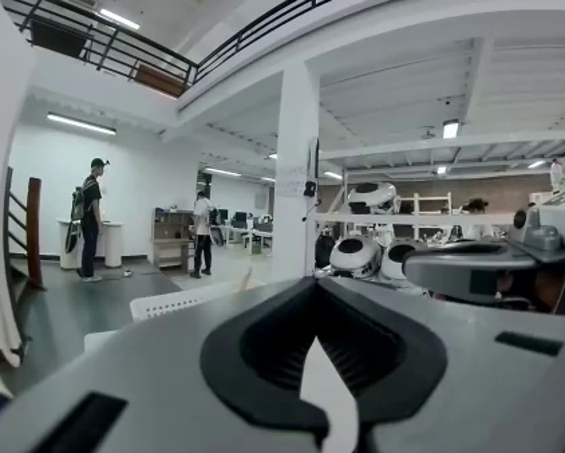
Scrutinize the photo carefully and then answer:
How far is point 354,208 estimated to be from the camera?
121.6 cm

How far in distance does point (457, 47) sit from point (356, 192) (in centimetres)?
168.3

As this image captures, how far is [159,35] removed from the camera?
3.465 meters

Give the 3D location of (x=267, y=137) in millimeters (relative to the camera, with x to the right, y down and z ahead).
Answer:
(-350, -1771, 3801)

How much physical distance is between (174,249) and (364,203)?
4301mm

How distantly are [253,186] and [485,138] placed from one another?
635.5 centimetres

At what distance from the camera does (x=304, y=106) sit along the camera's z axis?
1314 mm

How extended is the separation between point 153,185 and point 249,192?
3207mm

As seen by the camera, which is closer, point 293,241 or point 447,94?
point 293,241

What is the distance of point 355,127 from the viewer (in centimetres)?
300.9

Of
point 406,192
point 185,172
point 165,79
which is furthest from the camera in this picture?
point 406,192

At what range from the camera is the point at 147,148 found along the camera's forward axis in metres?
3.595

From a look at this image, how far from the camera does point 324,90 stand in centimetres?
204.8

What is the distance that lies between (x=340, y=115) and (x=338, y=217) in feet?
7.212

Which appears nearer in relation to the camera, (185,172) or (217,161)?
(185,172)

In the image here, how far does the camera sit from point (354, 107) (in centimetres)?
237.4

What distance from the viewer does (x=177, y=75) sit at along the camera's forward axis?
276.1 centimetres

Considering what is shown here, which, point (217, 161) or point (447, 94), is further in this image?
point (217, 161)

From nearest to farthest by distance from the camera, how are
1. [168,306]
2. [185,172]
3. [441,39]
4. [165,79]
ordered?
1. [168,306]
2. [441,39]
3. [165,79]
4. [185,172]

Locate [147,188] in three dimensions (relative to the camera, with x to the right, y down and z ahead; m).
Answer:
(-2.757, -0.661, 3.785)

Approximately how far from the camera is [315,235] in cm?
140.1

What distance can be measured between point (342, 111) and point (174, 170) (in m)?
3.671

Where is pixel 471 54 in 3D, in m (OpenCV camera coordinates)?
(1.674, -1.474, 0.881)
